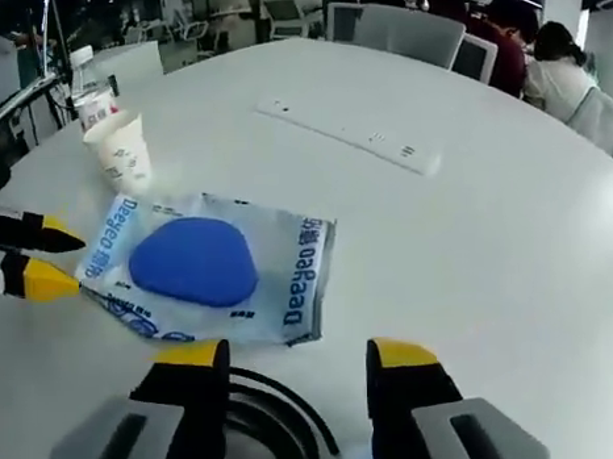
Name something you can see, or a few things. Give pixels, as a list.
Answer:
- black cable coil (275, 417)

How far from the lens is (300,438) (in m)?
0.13

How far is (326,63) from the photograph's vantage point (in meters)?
0.63

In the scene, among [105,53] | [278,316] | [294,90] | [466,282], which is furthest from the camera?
[105,53]

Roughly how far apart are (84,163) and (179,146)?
18.6 centimetres

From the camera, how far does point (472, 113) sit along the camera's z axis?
453 mm

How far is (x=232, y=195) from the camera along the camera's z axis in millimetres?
278

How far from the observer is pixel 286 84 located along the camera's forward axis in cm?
50.8

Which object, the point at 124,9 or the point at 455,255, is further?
the point at 124,9

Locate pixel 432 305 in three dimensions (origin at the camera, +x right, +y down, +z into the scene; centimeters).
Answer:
(9.8, 5.9, 19.4)

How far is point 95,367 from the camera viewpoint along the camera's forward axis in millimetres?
147

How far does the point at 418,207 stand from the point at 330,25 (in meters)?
1.85

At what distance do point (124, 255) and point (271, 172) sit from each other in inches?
7.03

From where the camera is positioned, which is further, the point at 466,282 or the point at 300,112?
the point at 300,112

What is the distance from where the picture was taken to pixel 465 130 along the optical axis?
39.6cm

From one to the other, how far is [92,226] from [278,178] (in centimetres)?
22.4

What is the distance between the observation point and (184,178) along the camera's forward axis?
0.986ft

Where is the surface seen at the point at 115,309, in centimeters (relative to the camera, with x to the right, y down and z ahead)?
(-15.1, 6.6, 17.6)
